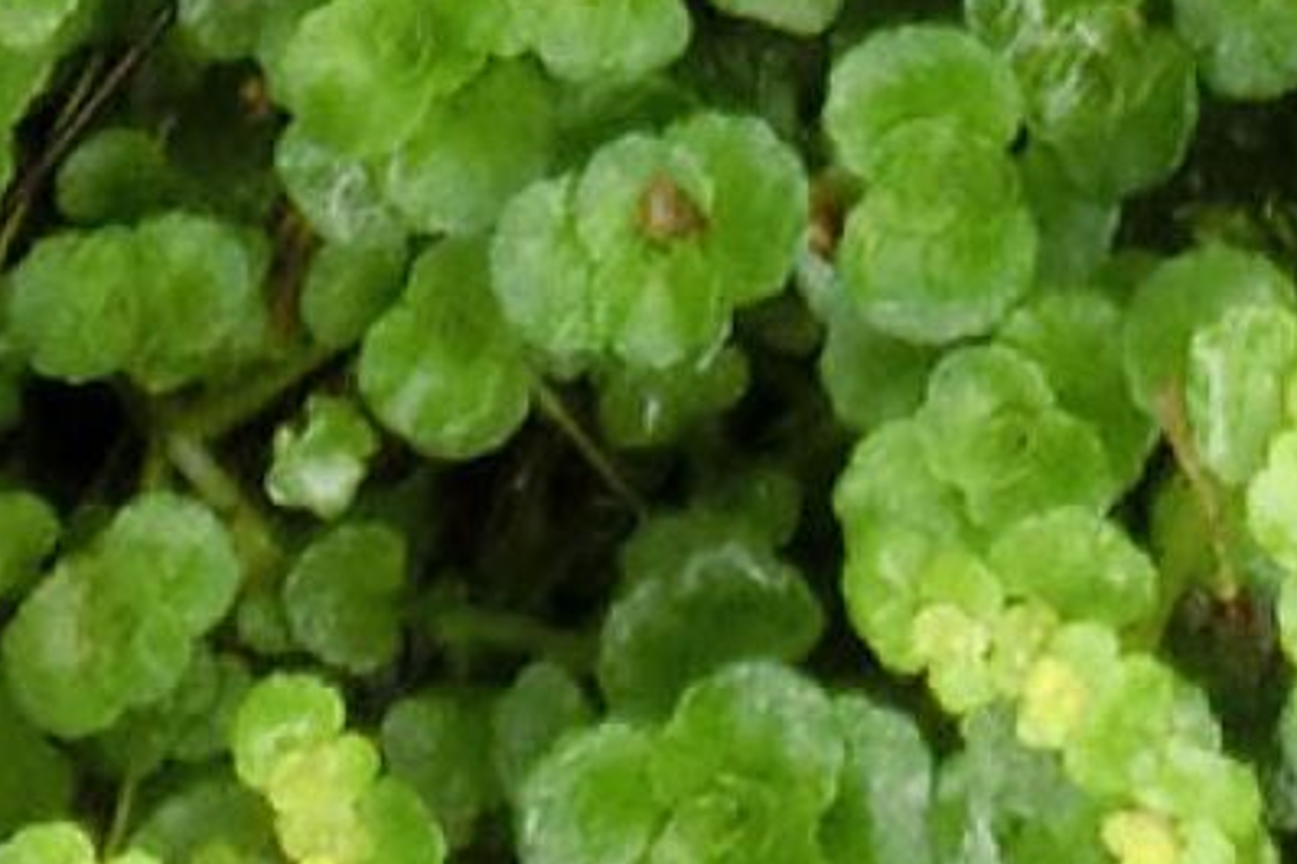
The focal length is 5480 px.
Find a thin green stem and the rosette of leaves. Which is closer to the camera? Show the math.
Thin green stem: at (252, 396), depth ≈ 35.6 cm
Rosette of leaves: at (725, 829), depth ≈ 32.3 cm
Depths: 32.3 < 35.6
Closer: rosette of leaves
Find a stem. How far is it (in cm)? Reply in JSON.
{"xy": [1197, 487], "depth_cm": 32.5}
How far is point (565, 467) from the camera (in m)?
0.37
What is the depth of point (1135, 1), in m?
0.34
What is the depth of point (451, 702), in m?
0.35
